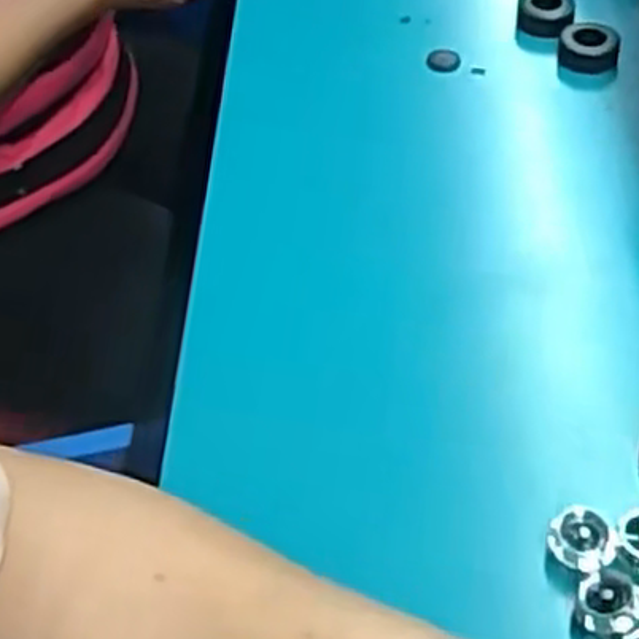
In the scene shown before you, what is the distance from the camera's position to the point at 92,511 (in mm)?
401

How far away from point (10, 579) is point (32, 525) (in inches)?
0.73

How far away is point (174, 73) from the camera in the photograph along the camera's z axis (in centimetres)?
103.2

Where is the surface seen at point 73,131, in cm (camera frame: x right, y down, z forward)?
(-18.3, -14.2, 82.0)

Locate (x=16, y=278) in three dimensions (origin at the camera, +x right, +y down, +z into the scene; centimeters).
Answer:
(-23.8, -3.4, 88.3)

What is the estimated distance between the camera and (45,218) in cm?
89.5

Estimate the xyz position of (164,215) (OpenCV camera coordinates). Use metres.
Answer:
(-0.125, -0.086, 0.896)

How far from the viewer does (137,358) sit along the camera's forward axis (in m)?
0.895

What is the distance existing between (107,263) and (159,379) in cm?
10.2

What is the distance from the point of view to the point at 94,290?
896mm

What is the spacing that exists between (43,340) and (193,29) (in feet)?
1.116

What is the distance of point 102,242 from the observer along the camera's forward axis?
0.895 m

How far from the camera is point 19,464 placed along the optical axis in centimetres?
41.5

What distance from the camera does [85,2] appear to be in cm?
71.1

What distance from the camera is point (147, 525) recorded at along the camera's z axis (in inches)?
15.60
